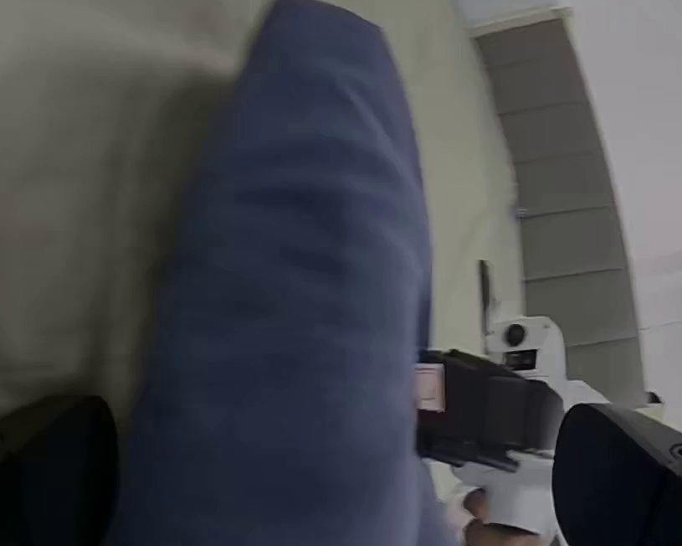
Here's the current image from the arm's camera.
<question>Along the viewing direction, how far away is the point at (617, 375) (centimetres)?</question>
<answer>about 92.9 cm</answer>
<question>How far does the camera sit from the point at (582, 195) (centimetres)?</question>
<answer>about 105.4 cm</answer>
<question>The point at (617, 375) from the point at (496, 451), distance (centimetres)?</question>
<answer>about 90.9 cm</answer>
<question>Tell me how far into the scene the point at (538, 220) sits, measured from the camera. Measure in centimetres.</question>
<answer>about 108.1 cm</answer>
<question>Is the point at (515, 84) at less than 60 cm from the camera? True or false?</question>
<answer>false</answer>
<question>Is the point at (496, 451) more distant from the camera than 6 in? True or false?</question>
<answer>true</answer>
